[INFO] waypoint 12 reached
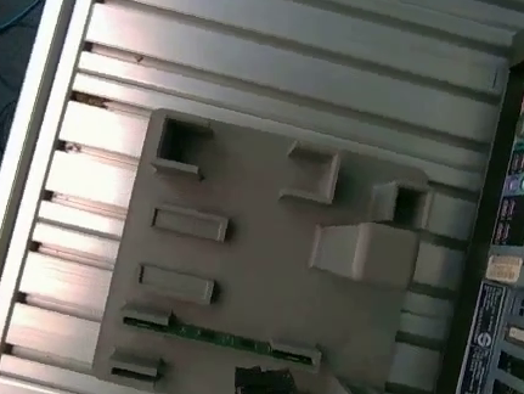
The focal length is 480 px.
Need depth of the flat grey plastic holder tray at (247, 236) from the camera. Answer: Approx. 36.0 centimeters
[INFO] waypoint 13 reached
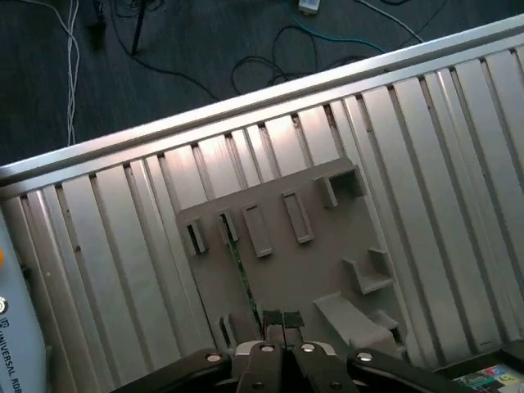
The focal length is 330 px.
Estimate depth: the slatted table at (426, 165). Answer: Approx. 37.7 centimeters
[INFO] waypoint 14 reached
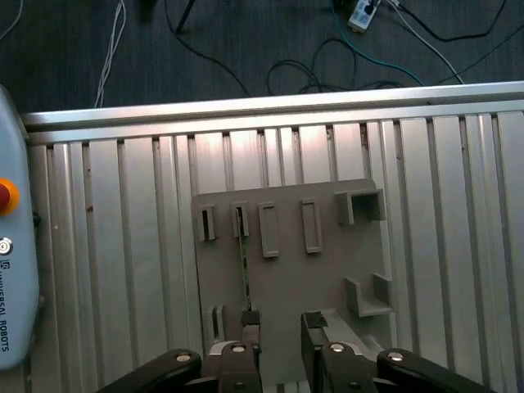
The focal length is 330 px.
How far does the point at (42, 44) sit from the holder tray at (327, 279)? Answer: Approx. 140.8 centimeters
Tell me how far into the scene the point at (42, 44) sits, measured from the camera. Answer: Approx. 121.0 centimeters
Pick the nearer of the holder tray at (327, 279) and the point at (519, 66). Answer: The holder tray at (327, 279)
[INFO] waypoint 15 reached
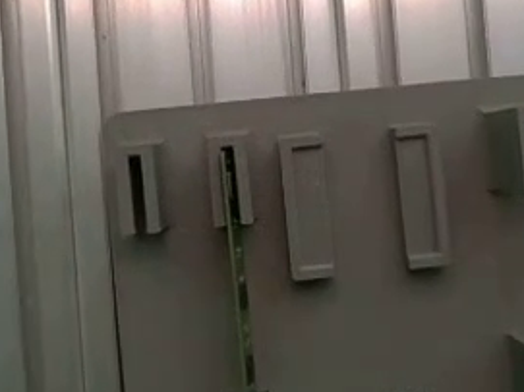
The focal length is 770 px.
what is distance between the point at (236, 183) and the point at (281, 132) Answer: Approx. 3.2 centimeters
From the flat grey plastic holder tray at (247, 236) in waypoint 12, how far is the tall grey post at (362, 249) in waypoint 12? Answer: Approx. 14.3 centimeters
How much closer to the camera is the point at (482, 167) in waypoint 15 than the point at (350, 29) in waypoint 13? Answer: 93.0 centimeters
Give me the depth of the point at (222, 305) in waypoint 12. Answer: Approx. 35.5 centimeters
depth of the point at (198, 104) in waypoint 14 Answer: Approx. 36.8 centimeters
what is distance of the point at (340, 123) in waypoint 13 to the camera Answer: Approx. 37.5 centimeters
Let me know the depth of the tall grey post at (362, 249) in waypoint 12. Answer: Approx. 22.9 centimeters
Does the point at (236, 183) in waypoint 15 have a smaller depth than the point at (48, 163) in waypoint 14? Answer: Yes
